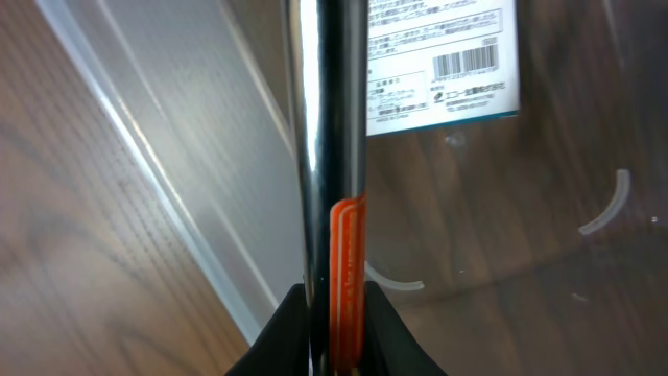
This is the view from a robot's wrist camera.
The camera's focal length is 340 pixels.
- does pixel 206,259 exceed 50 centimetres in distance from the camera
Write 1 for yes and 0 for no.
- 0
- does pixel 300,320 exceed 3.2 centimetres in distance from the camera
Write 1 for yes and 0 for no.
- 1
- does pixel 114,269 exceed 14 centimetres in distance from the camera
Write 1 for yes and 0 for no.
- 1
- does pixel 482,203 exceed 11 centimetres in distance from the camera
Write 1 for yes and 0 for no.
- 1
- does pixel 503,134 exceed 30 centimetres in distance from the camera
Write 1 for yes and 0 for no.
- 0
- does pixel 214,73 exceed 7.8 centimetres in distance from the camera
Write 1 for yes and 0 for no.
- 1
